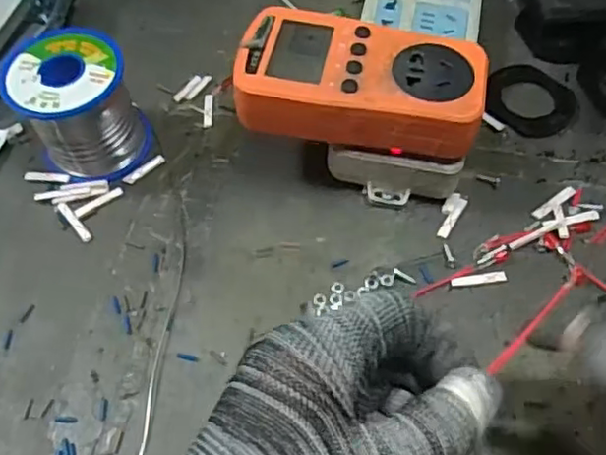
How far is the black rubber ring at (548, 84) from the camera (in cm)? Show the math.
Endpoints: (485, 103), (578, 103)
Real span ≈ 6.0 cm
Span in pixels = 578 − 485 = 93 px
Focal length ≈ 630 px
Distance = focal length × real span ÷ span in pixels = 630 × 6.0 ÷ 93 = 40.6 cm
